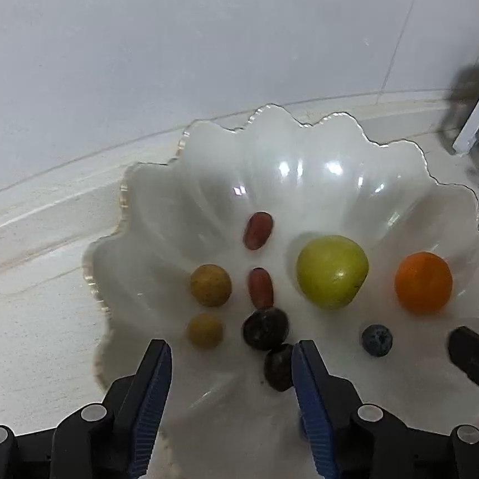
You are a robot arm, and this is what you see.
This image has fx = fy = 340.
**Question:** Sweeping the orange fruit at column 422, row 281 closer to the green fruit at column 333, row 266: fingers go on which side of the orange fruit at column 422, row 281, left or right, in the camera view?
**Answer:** right

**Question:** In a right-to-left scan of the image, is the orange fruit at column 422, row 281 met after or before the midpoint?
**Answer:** before

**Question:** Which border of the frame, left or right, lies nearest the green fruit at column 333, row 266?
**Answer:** right

